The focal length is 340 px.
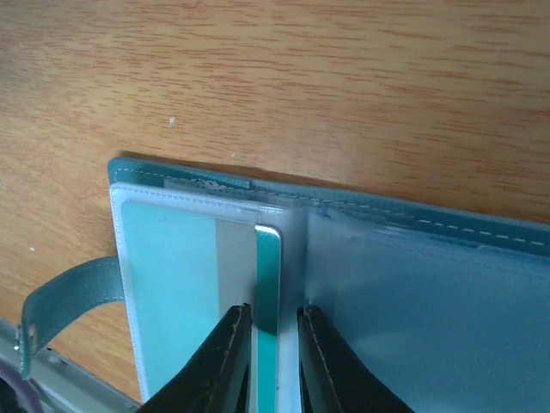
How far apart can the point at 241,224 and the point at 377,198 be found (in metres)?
0.04

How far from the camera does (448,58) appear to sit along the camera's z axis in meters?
0.07

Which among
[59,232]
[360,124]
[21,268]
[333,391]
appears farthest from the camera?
[21,268]

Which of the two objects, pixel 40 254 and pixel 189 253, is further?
pixel 40 254

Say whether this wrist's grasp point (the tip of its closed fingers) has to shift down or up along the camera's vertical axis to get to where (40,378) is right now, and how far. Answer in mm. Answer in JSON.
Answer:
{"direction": "down", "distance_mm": 77}

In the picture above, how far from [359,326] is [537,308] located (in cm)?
3.9

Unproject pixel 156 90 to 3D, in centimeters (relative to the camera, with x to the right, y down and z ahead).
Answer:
(-3.5, -3.5, 10.3)

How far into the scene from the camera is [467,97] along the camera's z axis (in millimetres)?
69

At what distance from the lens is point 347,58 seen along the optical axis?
0.251ft

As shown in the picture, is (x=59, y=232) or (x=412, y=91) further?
(x=59, y=232)

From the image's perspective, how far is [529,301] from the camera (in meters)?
0.07

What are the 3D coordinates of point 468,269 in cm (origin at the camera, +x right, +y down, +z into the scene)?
(4.3, 1.4, 7.3)

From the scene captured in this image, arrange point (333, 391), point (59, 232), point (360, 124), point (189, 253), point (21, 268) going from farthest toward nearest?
point (21, 268), point (59, 232), point (189, 253), point (360, 124), point (333, 391)

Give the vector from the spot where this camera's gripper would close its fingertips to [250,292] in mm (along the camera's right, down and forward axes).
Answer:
(-7, -8, 1)

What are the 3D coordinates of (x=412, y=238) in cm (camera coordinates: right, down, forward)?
(3.2, 0.8, 7.7)

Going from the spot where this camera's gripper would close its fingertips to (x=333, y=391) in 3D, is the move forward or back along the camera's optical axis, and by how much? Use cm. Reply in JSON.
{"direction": "back", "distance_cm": 3.9}

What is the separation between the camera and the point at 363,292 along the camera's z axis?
8.4cm

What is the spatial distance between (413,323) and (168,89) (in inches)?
3.67

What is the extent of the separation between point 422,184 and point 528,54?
0.102ft

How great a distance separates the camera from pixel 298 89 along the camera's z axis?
0.275 feet

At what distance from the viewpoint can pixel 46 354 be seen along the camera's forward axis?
0.22 m

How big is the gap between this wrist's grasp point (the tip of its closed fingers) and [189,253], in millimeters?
32

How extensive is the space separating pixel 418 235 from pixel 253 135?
49 millimetres

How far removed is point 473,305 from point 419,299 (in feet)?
0.04

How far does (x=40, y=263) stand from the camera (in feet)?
0.55

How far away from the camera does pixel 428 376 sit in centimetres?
8.5

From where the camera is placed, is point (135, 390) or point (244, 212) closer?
point (244, 212)
